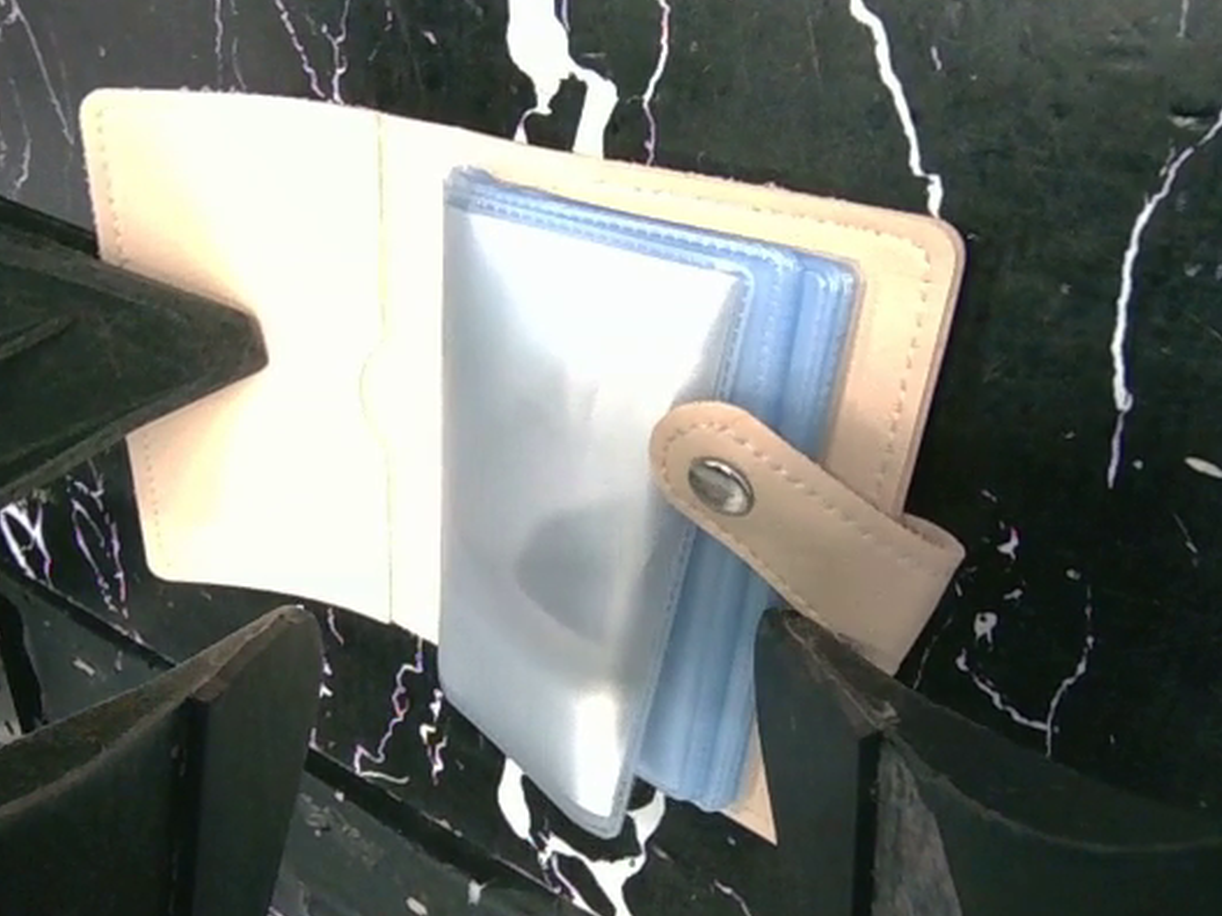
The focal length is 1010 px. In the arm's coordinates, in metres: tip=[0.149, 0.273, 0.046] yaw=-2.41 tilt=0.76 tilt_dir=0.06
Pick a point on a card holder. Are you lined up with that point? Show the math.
Card holder: at (627, 316)
Going straight down, the gripper lands at: (590, 592)
Error right in the image ≈ 0.003 m
Error up in the image ≈ 0.044 m
Image right, in the arm's axes = (cos(yaw), sin(yaw)) = (cos(-2.41), sin(-2.41)) = (-0.744, -0.668)
Image up, in the arm's axes = (-sin(yaw), cos(yaw)) = (0.668, -0.744)
Move = error right × image right + error up × image up = 0.003 × (-0.744, -0.668) + 0.044 × (0.668, -0.744) = (0.027, -0.035) m
New position = tip + move = (0.149, 0.273) + (0.027, -0.035) = (0.176, 0.238) m
Distance to move = √(0.027² + (-0.035)²) = 0.044 m
Lined up (within 0.02 m)? 0.044 ≥ 0.02, so no
